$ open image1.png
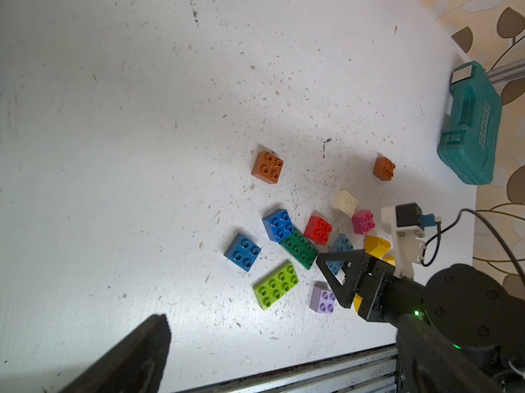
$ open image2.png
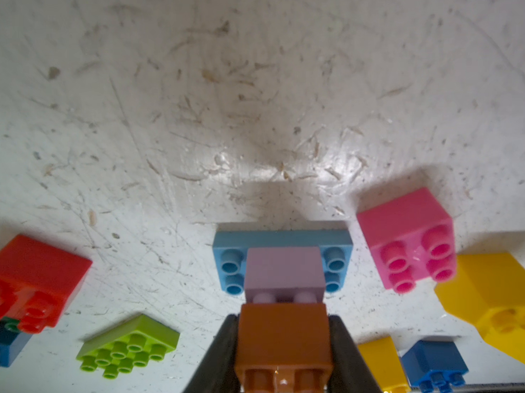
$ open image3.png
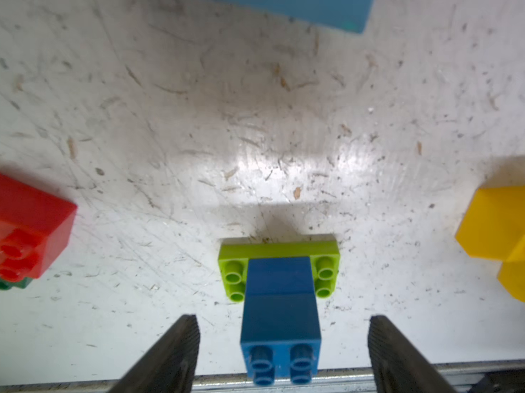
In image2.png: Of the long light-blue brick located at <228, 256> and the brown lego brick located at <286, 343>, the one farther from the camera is the long light-blue brick.
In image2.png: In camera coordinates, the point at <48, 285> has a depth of 111 mm.
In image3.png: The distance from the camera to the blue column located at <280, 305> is 100 mm.
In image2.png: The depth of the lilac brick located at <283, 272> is 93 mm.
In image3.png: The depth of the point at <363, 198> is 109 mm.
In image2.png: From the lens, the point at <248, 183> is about 96 mm away.
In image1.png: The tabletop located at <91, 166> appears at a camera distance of 244 mm.
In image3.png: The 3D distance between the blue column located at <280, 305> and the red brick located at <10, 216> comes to 111 mm.
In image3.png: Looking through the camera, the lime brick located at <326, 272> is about 124 mm away.
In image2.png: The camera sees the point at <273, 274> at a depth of 92 mm.
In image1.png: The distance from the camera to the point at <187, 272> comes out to 282 mm.
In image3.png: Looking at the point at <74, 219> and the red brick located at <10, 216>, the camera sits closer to the red brick located at <10, 216>.
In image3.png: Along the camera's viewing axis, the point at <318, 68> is 79 mm out.
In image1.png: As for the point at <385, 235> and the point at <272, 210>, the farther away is the point at <385, 235>.
